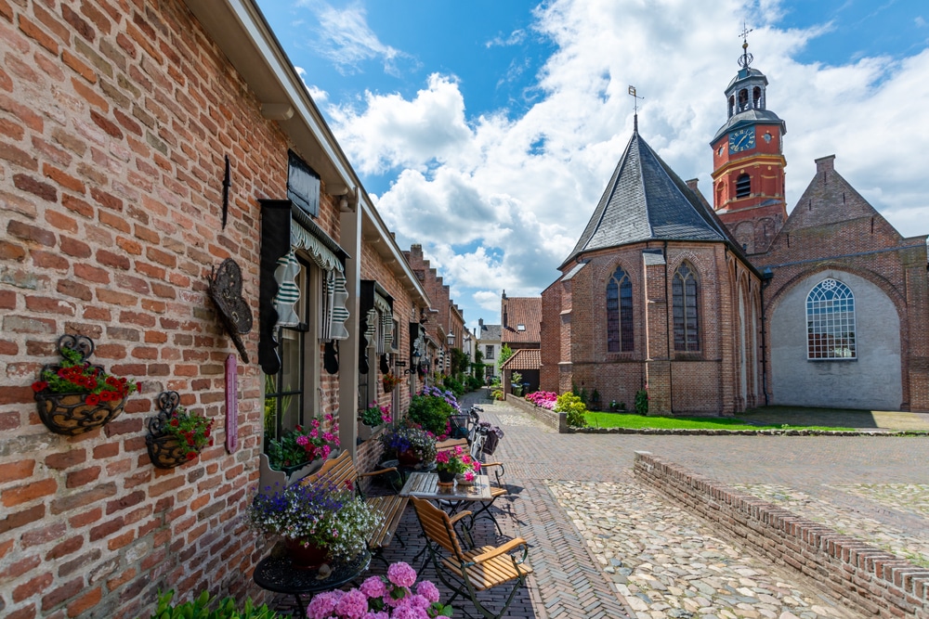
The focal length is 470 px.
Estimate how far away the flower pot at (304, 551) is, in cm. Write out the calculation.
Edge pixels: (286, 549), (327, 561)
True size: about 28.4 cm
Size in pixels = sqrt((327 - 286)^2 + (561 - 549)^2) = 43 px
Distance = focal length * true size / size in pixels = 470 * 28.4 / 43 = 310.4 cm
